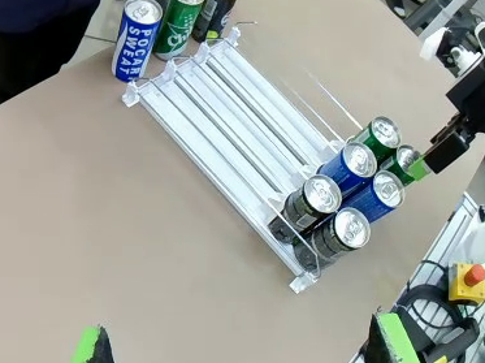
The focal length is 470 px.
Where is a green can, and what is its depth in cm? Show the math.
Location: (380, 135)
Edges: (367, 124), (394, 151)
Apparent size = √((394 - 367)² + (151 - 124)²) = 38 px
Physical size ≈ 5.2 cm
Distance from the camera = focal length · physical size / apparent size = 470 · 5.2 / 38 = 64.3 cm
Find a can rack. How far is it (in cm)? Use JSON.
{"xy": [259, 145], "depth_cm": 71.2}
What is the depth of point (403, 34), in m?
0.984
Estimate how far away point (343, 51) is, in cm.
87.9
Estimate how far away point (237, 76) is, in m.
0.756
